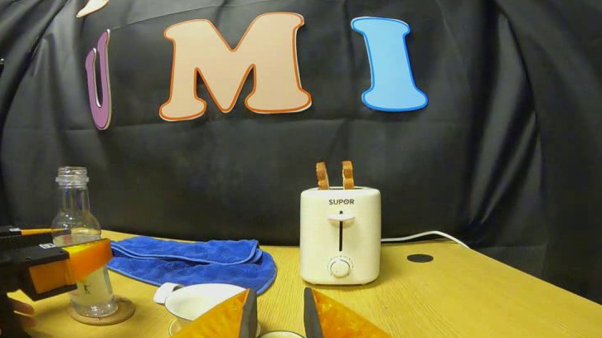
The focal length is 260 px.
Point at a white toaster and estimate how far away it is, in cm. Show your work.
Position in the image: (339, 210)
Opposite edges: (299, 235), (380, 235)
Apparent size = 380 − 299 = 81 px
Physical size ≈ 12.7 cm
Depth = focal length × physical size / apparent size = 260 × 12.7 / 81 = 40.8 cm
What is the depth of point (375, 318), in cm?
27.7
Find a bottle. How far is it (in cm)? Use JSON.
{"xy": [93, 300], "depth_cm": 22.4}
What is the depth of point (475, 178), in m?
0.550
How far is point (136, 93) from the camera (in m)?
0.626
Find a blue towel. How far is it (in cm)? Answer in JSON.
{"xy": [152, 260], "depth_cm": 44.3}
